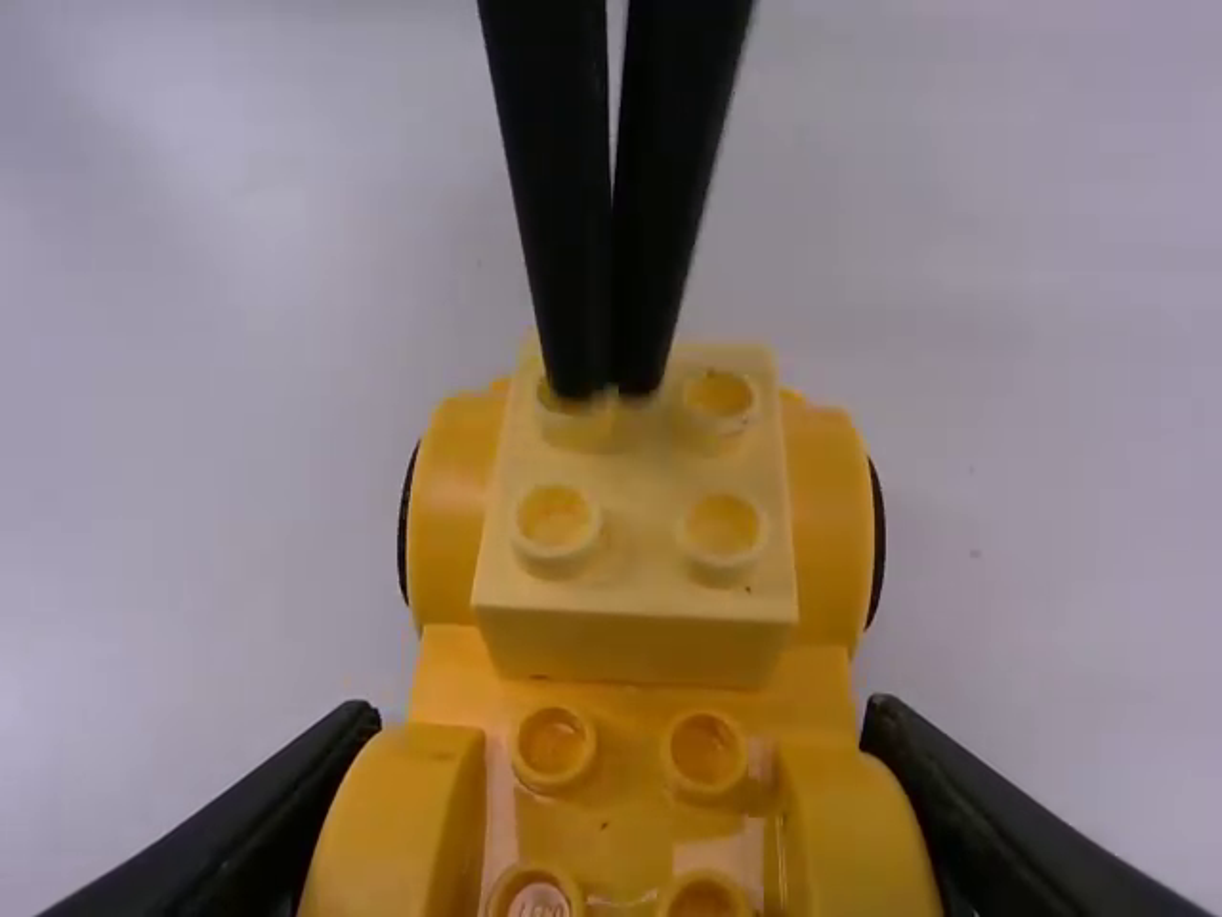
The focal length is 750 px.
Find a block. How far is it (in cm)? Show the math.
Location: (638, 526)
Endpoints: (485, 515), (791, 515)
Size in pixels = 791 - 485 = 306 px
Actual size: about 3.1 cm
Distance from the camera = focal length * actual size / size in pixels = 750 * 3.1 / 306 = 7.6 cm
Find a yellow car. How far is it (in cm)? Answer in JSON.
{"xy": [447, 669], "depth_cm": 8.8}
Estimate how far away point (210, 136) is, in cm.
19.7
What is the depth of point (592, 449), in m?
0.080
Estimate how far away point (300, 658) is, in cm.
12.5
